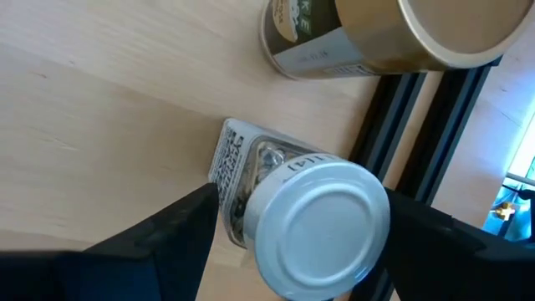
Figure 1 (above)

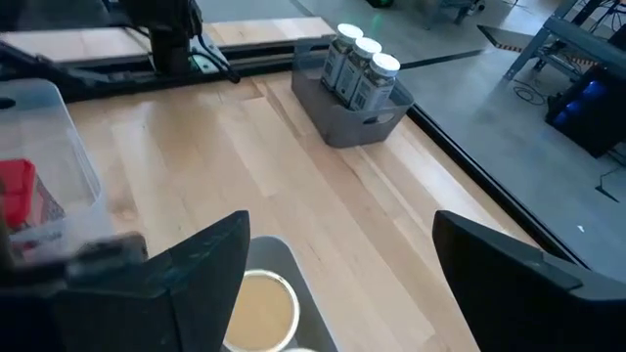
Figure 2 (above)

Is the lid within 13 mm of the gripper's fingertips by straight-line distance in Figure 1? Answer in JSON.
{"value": false}
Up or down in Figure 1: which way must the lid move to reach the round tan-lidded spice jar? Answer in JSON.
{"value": "up"}
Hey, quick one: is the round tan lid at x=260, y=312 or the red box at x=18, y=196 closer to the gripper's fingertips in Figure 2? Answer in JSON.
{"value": "round tan lid"}
